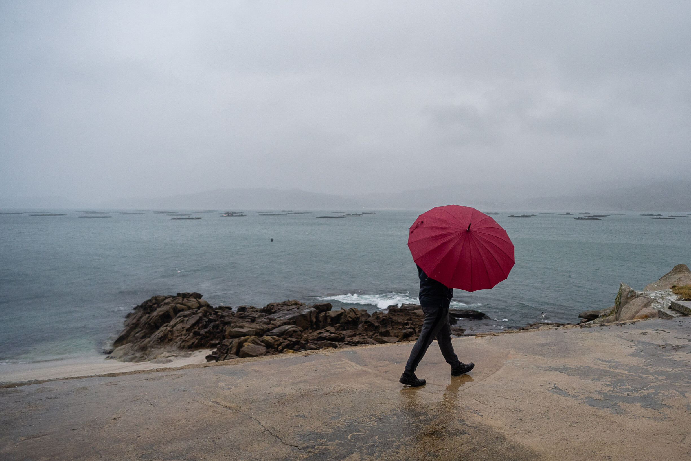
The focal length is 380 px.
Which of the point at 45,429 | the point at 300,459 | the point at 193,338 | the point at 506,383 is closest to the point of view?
the point at 300,459

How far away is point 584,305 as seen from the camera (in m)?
22.1

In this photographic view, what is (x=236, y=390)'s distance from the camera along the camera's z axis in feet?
16.4

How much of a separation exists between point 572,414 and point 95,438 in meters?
4.95

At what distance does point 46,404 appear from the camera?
15.2 feet

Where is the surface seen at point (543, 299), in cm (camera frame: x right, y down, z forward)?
(1230, 428, 2353)

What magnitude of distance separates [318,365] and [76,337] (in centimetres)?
1691

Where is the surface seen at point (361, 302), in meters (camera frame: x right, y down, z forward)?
(0.94, 4.35, 22.97)

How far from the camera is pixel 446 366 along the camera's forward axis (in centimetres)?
579

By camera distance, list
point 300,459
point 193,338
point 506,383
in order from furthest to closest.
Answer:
1. point 193,338
2. point 506,383
3. point 300,459

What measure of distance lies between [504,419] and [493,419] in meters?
0.11

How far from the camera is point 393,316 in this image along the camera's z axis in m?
16.7

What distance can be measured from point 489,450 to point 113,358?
1539 centimetres

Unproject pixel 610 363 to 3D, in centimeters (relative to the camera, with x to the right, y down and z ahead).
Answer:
(399, 201, 572)

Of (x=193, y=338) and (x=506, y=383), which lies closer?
(x=506, y=383)

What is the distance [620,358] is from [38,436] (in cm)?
769

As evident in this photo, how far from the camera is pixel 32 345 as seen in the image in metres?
16.6

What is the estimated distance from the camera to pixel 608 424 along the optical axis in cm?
388

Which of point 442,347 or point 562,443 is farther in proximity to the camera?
point 442,347

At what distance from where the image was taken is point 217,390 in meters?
5.02

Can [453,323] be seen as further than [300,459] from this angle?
Yes

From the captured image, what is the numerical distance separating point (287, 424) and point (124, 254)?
49573 mm

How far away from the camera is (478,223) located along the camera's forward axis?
443cm
